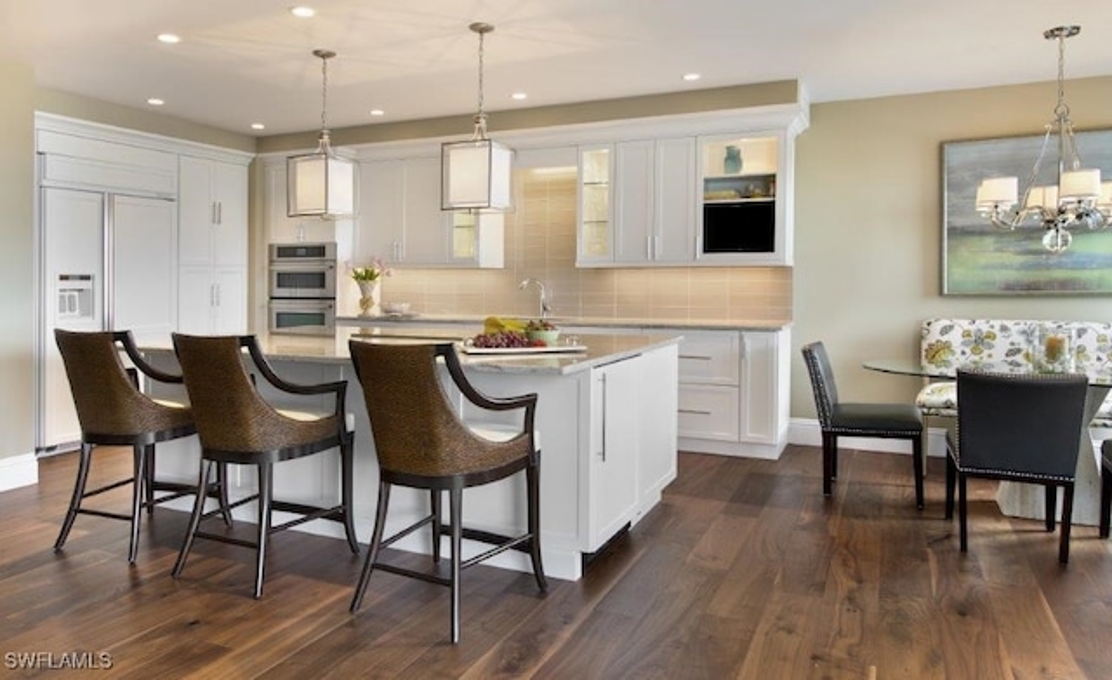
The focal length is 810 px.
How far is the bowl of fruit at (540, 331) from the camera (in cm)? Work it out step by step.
Opposite edges: (525, 333), (559, 333)
Actual span ≈ 14.6 cm
Span in pixels = 559 − 525 = 34 px
Distance from the camera = focal length × actual span ÷ span in pixels = 810 × 14.6 ÷ 34 = 347.8 cm
